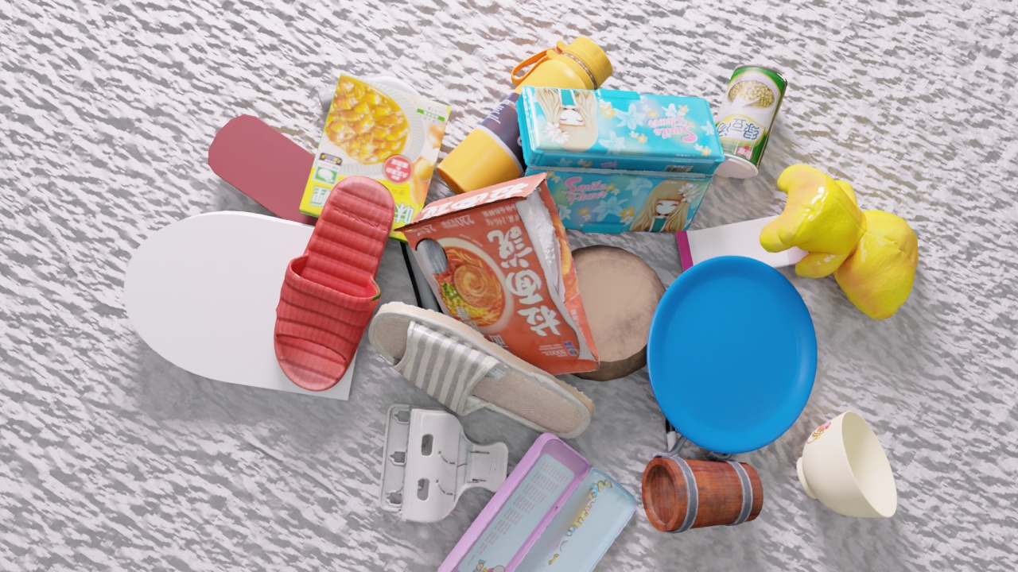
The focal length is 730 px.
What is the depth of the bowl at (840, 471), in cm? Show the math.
Opposite edges: (847, 411), (847, 516)
Physical size parallel to the image plane ≈ 11.9 cm
Apparent size = 516 - 411 = 105 px
Depth = focal length * physical size / apparent size = 730 * 11.9 / 105 = 82.7 cm
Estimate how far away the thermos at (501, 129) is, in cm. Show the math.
Opposite edges: (590, 39), (454, 192)
Physical size parallel to the image plane ≈ 24.0 cm
Apparent size = sqrt((590 - 454)^2 + (192 - 39)^2) = 205 px
Depth = focal length * physical size / apparent size = 730 * 24.0 / 205 = 85.5 cm
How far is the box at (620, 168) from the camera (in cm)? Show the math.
Opposite edges: (524, 157), (724, 157)
Physical size parallel to the image plane ≈ 22.3 cm
Apparent size = 724 - 524 = 200 px
Depth = focal length * physical size / apparent size = 730 * 22.3 / 200 = 81.4 cm
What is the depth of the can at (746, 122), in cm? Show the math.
Opposite edges: (763, 67), (725, 177)
Physical size parallel to the image plane ≈ 13.9 cm
Apparent size = sqrt((763 - 725)^2 + (177 - 67)^2) = 116 px
Depth = focal length * physical size / apparent size = 730 * 13.9 / 116 = 87.5 cm
